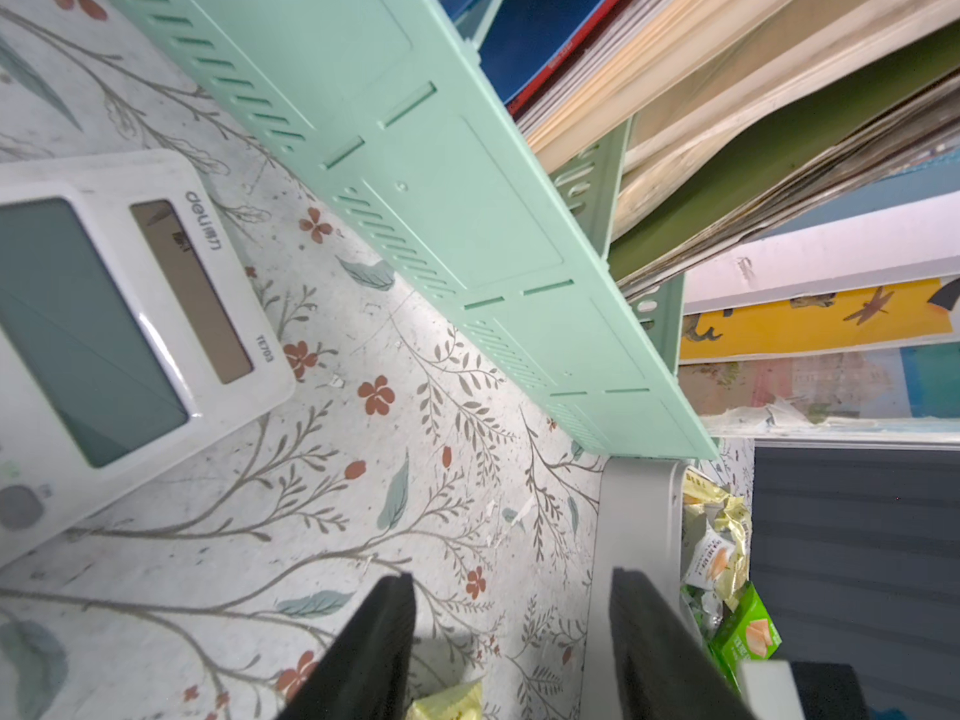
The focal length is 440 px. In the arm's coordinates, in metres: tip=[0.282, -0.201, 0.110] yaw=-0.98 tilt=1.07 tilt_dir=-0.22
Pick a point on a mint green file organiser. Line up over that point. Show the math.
Mint green file organiser: at (323, 46)
Going straight down, the gripper lands at: (286, 533)
Offset right in the image ~ -0.029 m (as if seen from straight overhead; perspective puts the point's pixel right of the landing spot)
Offset up in the image ~ 0.130 m
Image right, in the arm's axes = (cos(yaw), sin(yaw)) = (cos(-0.98), sin(-0.98)) = (0.557, -0.830)
Image up, in the arm's axes = (-sin(yaw), cos(yaw)) = (0.830, 0.557)
Move = offset right * image right + offset up * image up = -0.029 * (0.557, -0.830) + 0.130 * (0.830, 0.557) = (0.092, 0.096) m
Goal = tip + move = (0.282, -0.201) + (0.092, 0.096) = (0.374, -0.105) m
Distance to move = sqrt(0.092**2 + 0.096**2) = 0.133 m
Lined up to begin with (within 0.02 m)? 0.133 >= 0.02, so no
